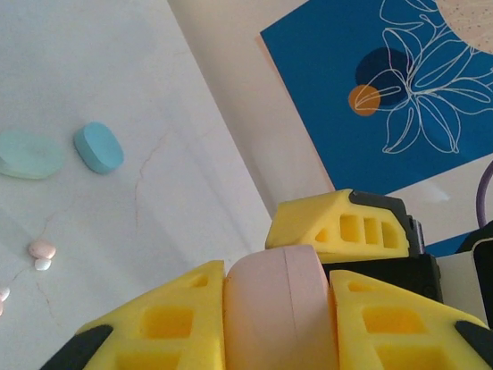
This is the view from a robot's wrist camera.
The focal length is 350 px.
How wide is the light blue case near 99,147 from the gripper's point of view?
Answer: 1.8 inches wide.
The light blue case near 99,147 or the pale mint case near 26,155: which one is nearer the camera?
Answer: That would be the pale mint case.
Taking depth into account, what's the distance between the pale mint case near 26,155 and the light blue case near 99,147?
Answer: Best guess: 3.1 inches.
